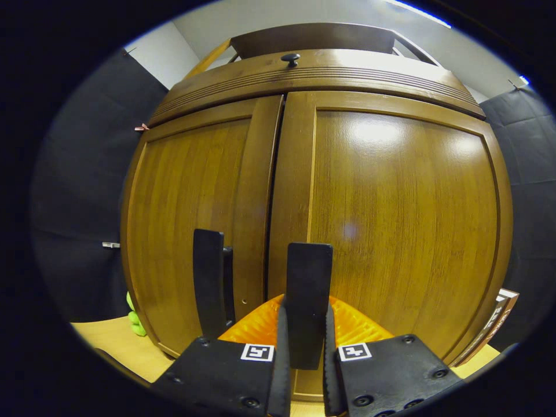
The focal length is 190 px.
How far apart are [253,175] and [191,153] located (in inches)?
3.88

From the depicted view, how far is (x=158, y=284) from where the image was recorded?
202 millimetres

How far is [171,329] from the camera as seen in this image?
0.196 metres

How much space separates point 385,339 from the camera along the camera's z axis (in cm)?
5.9

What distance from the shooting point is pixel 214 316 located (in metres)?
0.127

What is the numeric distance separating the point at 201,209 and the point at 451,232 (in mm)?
252

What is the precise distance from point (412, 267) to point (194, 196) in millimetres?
232

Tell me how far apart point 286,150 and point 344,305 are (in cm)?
15.4

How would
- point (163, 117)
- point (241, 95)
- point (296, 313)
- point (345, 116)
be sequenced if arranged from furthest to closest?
point (163, 117) → point (241, 95) → point (345, 116) → point (296, 313)

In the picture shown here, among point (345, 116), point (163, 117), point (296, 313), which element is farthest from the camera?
point (163, 117)

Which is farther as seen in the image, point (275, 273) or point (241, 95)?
point (241, 95)

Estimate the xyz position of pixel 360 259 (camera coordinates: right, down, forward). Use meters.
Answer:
(0.066, 0.047, 0.135)

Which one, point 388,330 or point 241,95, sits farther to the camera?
point 241,95

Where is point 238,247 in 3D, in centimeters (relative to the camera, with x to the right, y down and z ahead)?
(-3.8, 4.2, 17.1)

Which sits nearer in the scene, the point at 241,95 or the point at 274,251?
the point at 274,251

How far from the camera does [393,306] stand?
0.119 meters

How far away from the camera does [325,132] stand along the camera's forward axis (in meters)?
0.156

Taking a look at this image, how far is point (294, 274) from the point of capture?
111 millimetres

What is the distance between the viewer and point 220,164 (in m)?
0.189

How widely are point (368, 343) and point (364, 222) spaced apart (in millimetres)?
105

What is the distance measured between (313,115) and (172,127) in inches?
8.18

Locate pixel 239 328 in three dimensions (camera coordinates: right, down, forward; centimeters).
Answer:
(-2.6, 7.9, 8.5)

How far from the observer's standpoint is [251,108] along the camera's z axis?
18.7 cm
